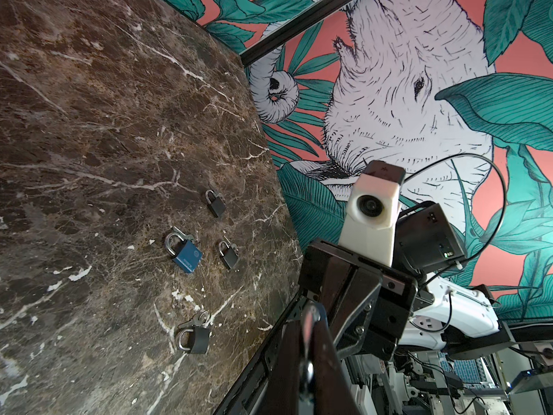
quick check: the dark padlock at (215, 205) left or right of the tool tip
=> Left.
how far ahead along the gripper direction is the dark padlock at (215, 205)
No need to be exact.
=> Around 34 cm.
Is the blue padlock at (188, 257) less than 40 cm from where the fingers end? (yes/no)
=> Yes.
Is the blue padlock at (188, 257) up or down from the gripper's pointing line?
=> Down.
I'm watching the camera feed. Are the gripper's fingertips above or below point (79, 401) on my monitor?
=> Above.
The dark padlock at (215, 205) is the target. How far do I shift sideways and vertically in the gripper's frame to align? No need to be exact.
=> Left 17 cm; down 12 cm.
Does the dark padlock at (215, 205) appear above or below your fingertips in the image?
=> Above.
